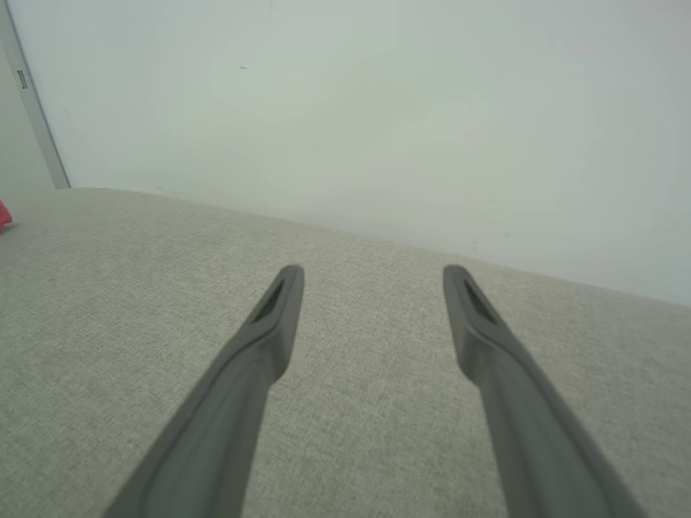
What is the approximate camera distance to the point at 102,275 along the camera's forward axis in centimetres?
29.6

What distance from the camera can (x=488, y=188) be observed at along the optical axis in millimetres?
447

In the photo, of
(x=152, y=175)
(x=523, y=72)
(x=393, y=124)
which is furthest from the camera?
(x=152, y=175)

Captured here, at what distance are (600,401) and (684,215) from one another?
0.331 meters

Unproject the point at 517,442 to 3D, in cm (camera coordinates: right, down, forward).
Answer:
(3.0, 3.2, 5.9)

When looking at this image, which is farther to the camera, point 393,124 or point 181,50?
point 181,50

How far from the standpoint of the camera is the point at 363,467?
0.495 ft

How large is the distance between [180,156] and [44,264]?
0.424m

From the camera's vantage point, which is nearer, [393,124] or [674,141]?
[674,141]

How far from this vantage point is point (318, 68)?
19.11 inches

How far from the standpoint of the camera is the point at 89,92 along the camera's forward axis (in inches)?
28.57

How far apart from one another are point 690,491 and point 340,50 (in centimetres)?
52.4

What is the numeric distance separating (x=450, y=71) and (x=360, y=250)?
255 millimetres

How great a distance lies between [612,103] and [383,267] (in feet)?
1.021

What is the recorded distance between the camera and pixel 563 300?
10.42 inches

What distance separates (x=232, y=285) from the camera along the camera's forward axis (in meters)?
0.278

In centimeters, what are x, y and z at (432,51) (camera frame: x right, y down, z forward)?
(10.5, -25.1, 41.0)

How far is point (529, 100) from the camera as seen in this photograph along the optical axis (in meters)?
0.385

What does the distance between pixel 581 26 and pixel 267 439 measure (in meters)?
0.462

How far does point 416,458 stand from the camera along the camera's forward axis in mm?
153

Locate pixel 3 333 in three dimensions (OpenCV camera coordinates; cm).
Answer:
(-22.3, 4.9, 23.4)

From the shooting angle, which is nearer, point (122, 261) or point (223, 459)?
point (223, 459)

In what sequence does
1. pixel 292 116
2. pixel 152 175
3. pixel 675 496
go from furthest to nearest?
1. pixel 152 175
2. pixel 292 116
3. pixel 675 496
